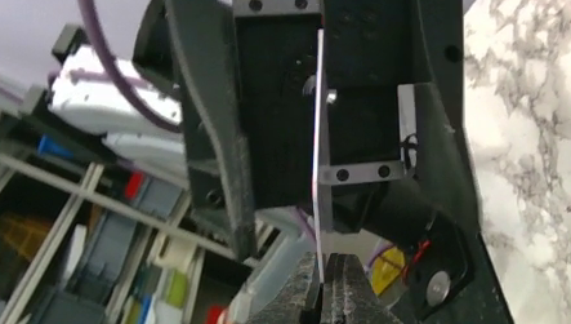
When you look at this photo, can you tell me which of the two, pixel (520, 168) or pixel (280, 261), is positioned farther away from the camera that took it? pixel (280, 261)
Give me the depth of pixel (22, 310). [inches] A rough figure will do. Digits only. 88
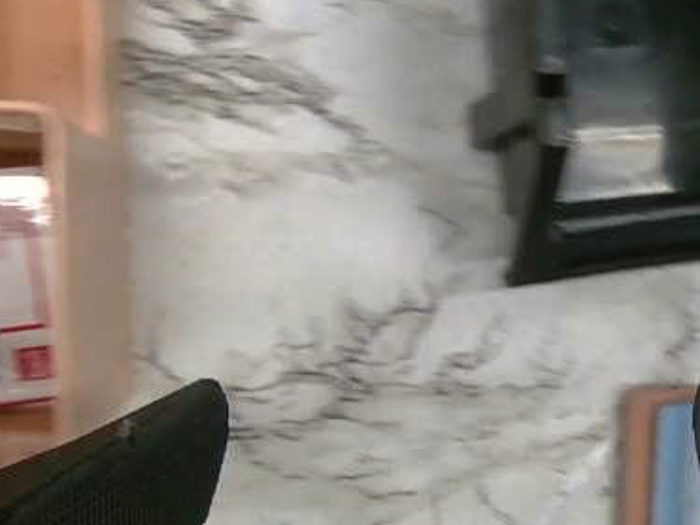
When you look at this photo, can you tell me which of the two, pixel (550, 414) or pixel (103, 407), is positioned farther away from the camera that took it? pixel (550, 414)
Give me the depth of pixel (622, 416). [inches] A rough figure will do. Digits only. 12
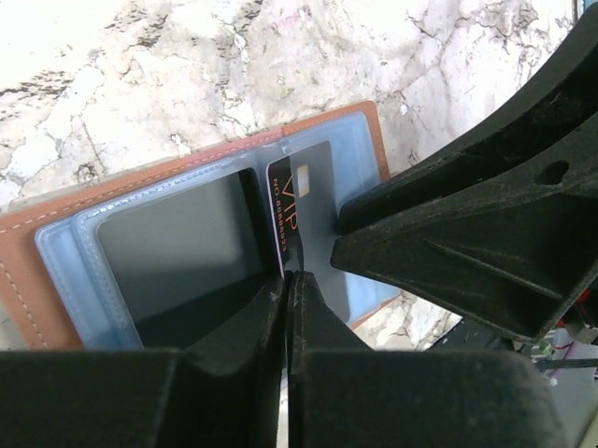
When you look at this photo, can you tell me which of the two, pixel (306, 162) or pixel (227, 26), is positioned farther away from the camera that took it? pixel (306, 162)
Give me the depth of pixel (470, 36). [inches] A rough figure will do. Digits only. 10
